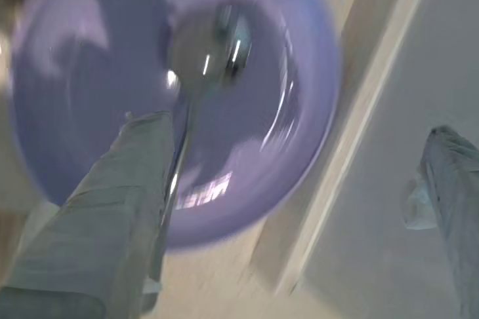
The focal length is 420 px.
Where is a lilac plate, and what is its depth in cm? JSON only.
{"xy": [99, 52], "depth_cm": 23.5}
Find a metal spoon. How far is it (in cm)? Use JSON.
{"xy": [208, 52], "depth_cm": 26.5}
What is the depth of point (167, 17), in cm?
24.8
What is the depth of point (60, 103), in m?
0.232
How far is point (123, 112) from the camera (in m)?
0.256
